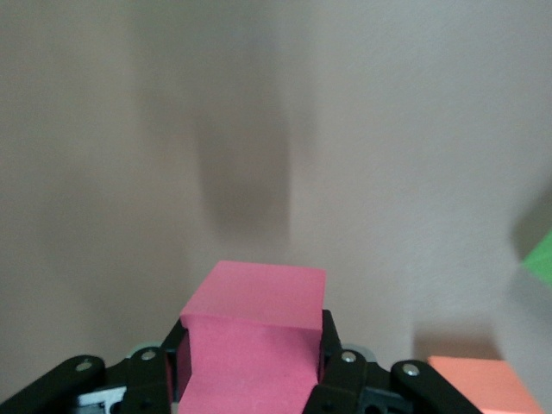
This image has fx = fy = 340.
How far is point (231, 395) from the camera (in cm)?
13.4
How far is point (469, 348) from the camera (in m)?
0.29
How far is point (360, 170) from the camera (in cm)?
27.2
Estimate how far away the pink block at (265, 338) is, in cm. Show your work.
True size ≈ 5.1 cm
Edge pixels: (190, 337), (319, 340)
Apparent size = sqrt((319 - 190)^2 + (340 - 337)^2) = 129 px
Depth = focal length * true size / apparent size = 340 * 5.1 / 129 = 13.4 cm
